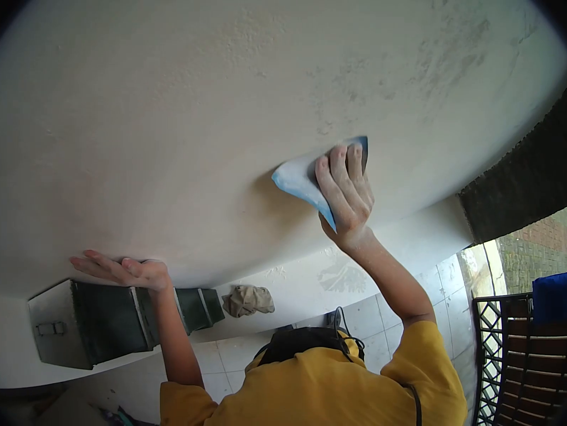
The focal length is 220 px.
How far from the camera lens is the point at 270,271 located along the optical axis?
0.926 meters

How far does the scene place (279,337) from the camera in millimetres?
459

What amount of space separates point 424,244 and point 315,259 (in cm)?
64.9

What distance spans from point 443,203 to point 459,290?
3.250ft

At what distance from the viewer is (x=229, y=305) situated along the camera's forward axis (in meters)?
0.869

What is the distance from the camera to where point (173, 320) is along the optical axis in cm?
31.5

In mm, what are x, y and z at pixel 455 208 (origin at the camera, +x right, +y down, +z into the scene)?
(968, -39, 949)

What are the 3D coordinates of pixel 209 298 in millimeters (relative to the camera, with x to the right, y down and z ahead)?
(-338, 389, 899)

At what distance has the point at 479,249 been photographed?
150.9 centimetres

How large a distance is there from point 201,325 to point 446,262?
70.37 inches

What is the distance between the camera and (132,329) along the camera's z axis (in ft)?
1.102

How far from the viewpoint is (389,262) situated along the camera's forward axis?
1.028ft

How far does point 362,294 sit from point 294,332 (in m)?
0.551

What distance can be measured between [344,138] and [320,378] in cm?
30.5

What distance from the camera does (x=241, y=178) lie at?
19.5cm

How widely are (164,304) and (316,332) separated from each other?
0.328 meters

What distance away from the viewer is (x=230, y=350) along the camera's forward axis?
1.307 m

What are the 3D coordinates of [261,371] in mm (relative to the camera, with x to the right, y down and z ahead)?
(-41, 294, 327)
